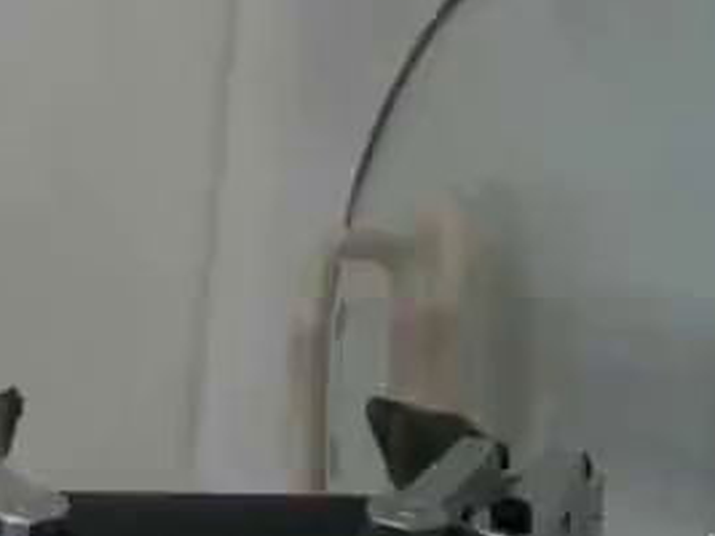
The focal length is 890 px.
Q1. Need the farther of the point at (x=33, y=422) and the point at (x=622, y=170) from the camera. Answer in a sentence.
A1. Of the point at (x=33, y=422) and the point at (x=622, y=170), the more remote from the camera is the point at (x=33, y=422).

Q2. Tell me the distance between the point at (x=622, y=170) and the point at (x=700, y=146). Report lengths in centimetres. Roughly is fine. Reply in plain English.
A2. Straight-line distance, the point at (x=622, y=170) to the point at (x=700, y=146): 3 cm.

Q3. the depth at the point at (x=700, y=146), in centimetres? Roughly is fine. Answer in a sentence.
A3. The camera's distance to the point at (x=700, y=146) comes out to 24 cm.

